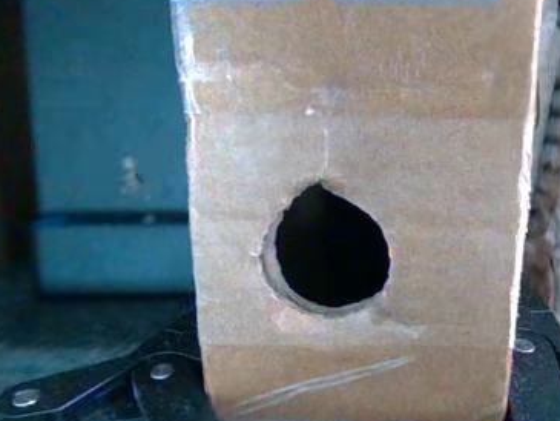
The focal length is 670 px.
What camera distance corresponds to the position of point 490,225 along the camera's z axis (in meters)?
0.092

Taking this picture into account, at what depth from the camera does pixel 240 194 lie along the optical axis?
9.7cm

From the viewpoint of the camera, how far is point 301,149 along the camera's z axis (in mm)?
93

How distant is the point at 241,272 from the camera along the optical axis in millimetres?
101

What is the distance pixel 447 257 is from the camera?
0.094 m

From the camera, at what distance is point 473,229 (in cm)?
9.3

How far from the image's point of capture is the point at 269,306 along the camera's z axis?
10.2cm

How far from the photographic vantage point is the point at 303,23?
0.089 meters

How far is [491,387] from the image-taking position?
0.325ft
